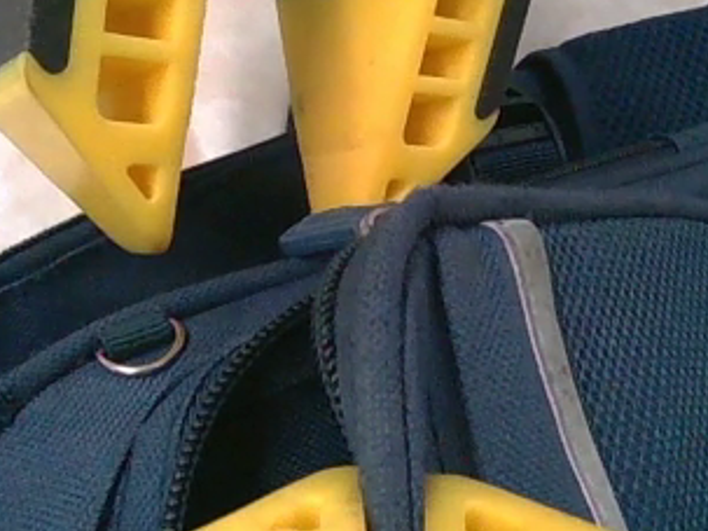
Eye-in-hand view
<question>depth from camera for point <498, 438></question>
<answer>11.2 cm</answer>
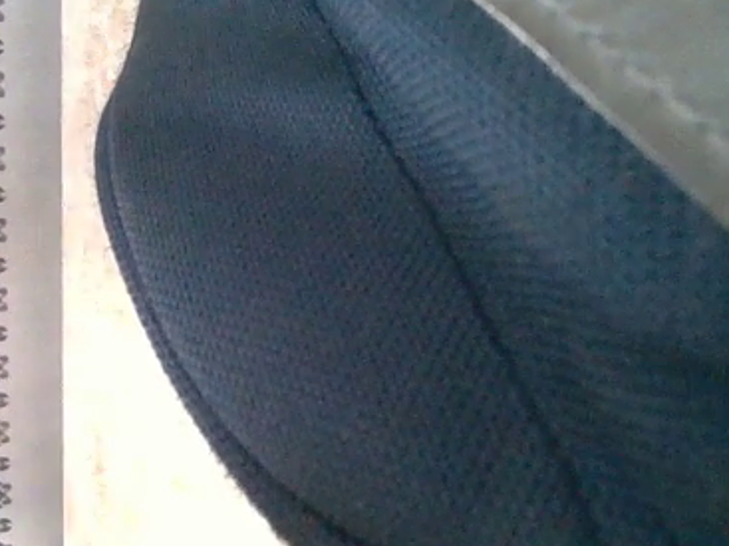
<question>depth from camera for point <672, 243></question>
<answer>7.7 cm</answer>
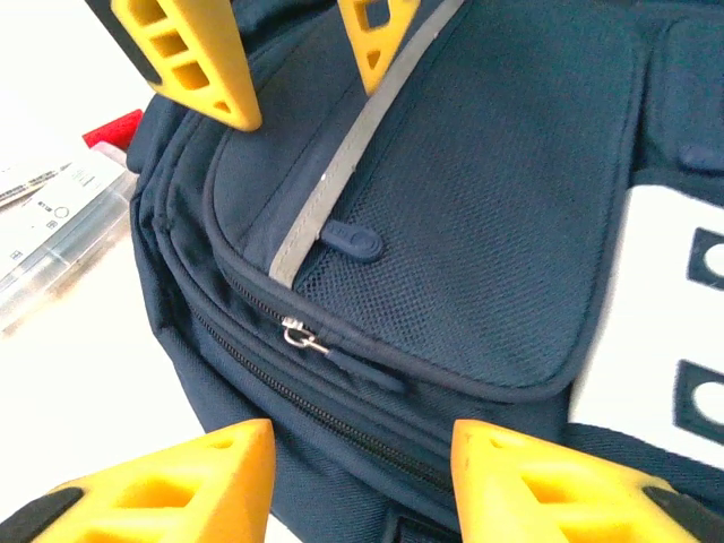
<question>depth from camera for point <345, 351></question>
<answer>14.5 cm</answer>
